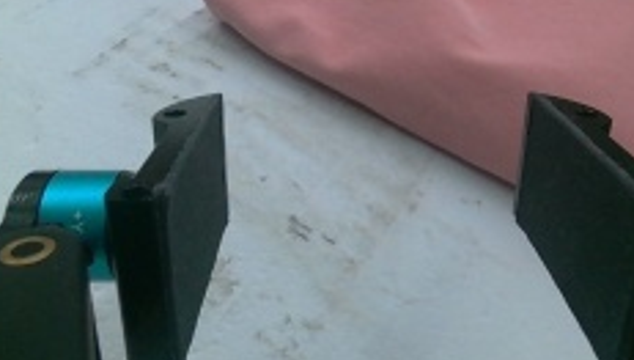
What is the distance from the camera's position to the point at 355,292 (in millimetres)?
176

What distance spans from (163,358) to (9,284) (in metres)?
0.025

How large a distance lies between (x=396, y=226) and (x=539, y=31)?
0.098 meters

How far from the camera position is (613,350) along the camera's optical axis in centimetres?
8.3

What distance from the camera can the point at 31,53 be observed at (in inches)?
8.48

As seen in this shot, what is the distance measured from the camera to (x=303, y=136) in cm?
20.9

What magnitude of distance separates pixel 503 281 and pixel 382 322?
4.2 cm

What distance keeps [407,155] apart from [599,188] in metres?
0.125

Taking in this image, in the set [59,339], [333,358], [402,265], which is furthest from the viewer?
[402,265]

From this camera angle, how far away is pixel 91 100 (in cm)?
20.5

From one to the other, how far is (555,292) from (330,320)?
0.071 metres

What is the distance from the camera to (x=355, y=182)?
20.0 cm

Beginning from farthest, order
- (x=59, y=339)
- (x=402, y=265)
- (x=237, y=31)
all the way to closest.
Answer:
1. (x=237, y=31)
2. (x=402, y=265)
3. (x=59, y=339)

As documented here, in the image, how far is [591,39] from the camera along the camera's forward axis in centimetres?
22.0

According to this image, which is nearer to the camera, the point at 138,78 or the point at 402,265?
the point at 402,265

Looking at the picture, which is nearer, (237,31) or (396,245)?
(396,245)

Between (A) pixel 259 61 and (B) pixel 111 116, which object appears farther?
(A) pixel 259 61

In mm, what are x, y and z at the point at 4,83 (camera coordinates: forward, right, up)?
(205, -108, 33)

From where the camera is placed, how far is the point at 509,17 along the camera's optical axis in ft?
0.752

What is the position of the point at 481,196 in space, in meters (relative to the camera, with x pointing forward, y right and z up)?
(0.203, 0.056, -0.005)

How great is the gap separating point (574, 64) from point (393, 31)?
66 mm

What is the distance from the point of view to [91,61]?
217 mm

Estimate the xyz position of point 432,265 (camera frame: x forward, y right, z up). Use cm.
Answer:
(18.4, 3.5, -2.6)
